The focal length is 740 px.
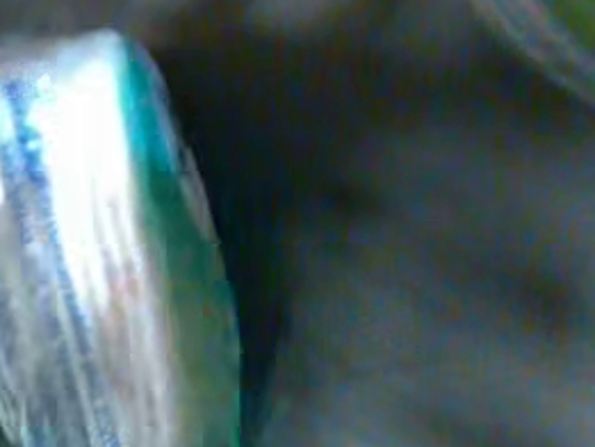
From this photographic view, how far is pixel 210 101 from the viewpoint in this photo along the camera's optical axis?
4.52 inches

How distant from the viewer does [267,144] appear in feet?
0.38

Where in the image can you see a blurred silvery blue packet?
(62,331)

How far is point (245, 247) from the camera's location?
4.68 inches

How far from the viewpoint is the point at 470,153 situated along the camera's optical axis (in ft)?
0.37

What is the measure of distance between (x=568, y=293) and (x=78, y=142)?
73 millimetres

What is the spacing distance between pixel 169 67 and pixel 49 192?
38 millimetres

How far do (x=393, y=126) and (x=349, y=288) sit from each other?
0.03 metres

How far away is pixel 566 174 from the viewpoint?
0.369 feet

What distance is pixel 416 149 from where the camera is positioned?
11.3 cm

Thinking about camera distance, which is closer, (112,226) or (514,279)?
(112,226)

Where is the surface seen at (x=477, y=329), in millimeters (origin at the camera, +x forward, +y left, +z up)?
(118, -26, -16)

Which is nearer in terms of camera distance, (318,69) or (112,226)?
(112,226)

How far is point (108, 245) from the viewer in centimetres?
8.6

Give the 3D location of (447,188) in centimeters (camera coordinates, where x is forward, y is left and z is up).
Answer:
(11.4, -2.1, 0.5)

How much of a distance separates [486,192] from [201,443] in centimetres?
5.5

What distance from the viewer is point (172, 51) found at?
0.11 metres
